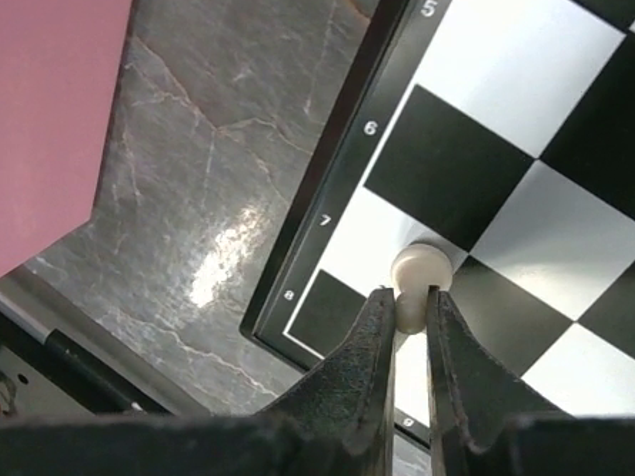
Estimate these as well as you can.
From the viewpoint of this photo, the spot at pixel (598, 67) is 4.5 inches away.
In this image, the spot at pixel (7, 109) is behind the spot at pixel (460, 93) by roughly 1.1 inches.
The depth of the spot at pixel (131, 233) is 9.1 inches.
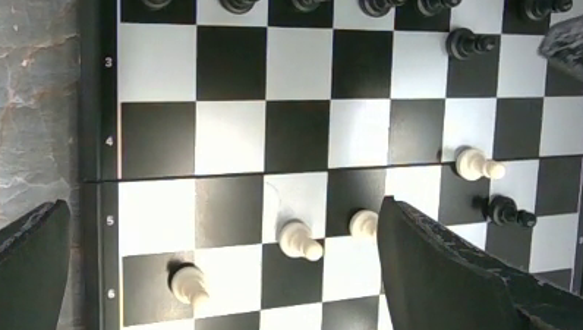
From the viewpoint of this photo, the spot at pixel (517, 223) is 13.7 inches away.
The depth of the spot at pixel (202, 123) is 10.5 inches.
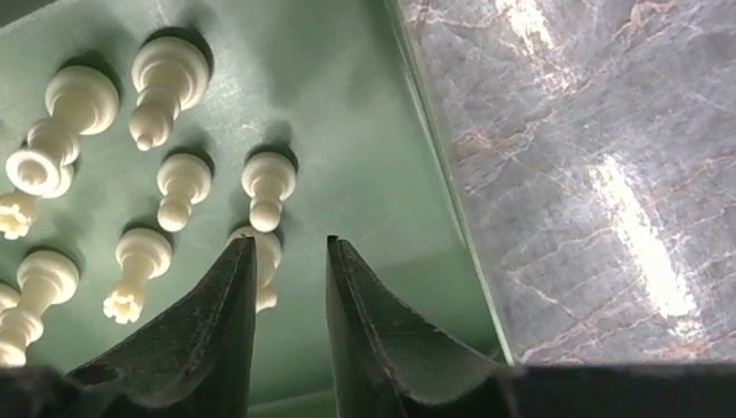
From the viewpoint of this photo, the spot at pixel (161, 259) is 7.6 inches away.
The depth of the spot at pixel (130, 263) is 7.4 inches.
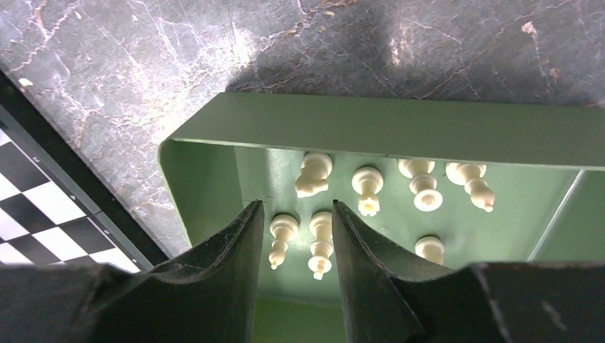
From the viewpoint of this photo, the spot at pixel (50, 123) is 7.7 inches away.
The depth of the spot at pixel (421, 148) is 4.3 inches.
